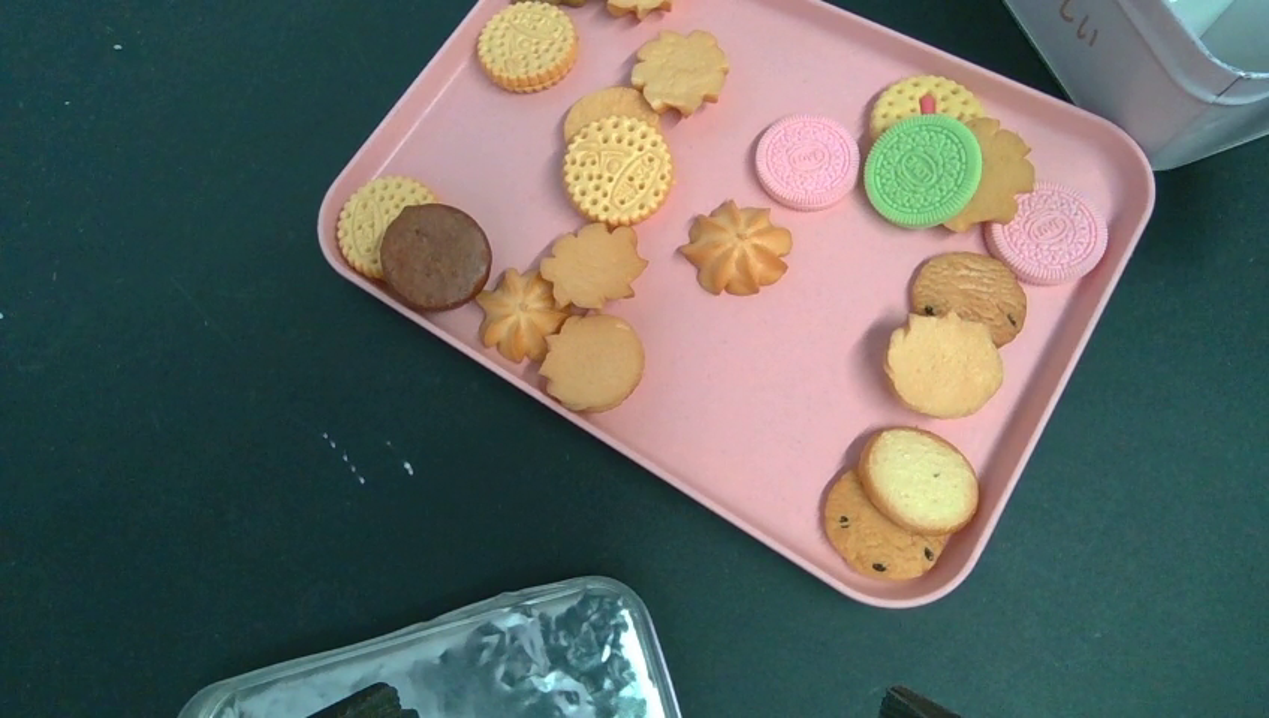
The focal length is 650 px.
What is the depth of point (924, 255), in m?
0.265
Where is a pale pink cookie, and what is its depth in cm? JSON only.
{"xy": [1051, 246], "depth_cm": 25.5}
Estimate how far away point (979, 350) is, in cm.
23.8
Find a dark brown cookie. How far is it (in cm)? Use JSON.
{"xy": [434, 253], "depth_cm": 26.4}
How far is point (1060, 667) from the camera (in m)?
0.223
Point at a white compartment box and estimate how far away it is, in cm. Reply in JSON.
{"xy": [1156, 60], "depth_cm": 23.8}
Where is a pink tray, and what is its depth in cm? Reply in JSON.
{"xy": [759, 403], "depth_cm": 25.7}
